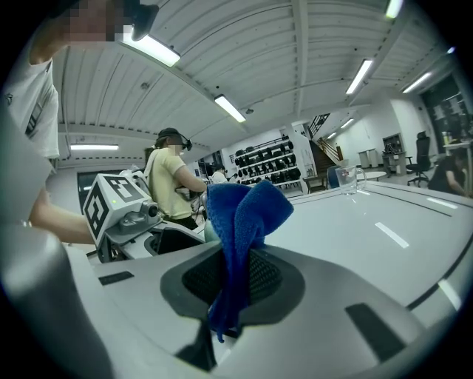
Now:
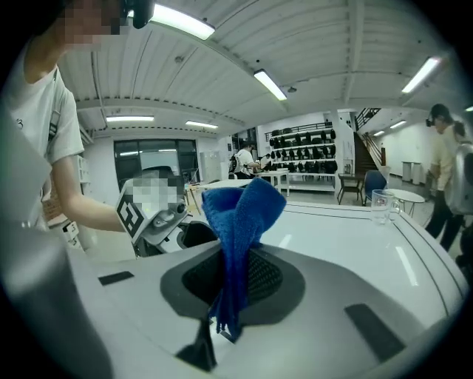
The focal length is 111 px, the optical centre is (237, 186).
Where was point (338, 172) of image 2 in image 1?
[302, 176]
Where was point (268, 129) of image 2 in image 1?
[232, 151]
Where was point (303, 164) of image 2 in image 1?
[269, 177]
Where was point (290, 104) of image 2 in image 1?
[249, 124]
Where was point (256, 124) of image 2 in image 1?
[220, 148]
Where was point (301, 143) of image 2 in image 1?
[264, 158]
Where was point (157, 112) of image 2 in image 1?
[122, 141]
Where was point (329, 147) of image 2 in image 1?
[289, 157]
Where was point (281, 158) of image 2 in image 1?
[249, 175]
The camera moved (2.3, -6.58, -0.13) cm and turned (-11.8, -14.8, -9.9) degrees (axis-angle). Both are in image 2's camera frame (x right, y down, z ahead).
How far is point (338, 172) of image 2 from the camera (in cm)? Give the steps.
Match in image 1: (302, 176)
Lens distortion: too large to triangulate
Depth by eye ~ 253.5 cm
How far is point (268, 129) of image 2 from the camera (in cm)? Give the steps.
Match in image 1: (232, 151)
Lens distortion: too large to triangulate
Depth by eye ~ 569.6 cm
